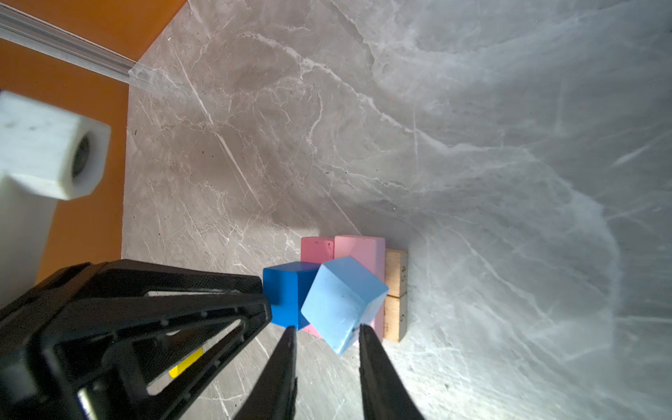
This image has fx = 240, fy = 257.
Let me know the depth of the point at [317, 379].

19.2 cm

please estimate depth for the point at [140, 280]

12.4 cm

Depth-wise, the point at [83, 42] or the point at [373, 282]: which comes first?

the point at [373, 282]

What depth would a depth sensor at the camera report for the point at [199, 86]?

34.0 cm

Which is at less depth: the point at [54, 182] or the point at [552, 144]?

the point at [54, 182]

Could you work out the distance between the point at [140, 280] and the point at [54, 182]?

6.2 cm

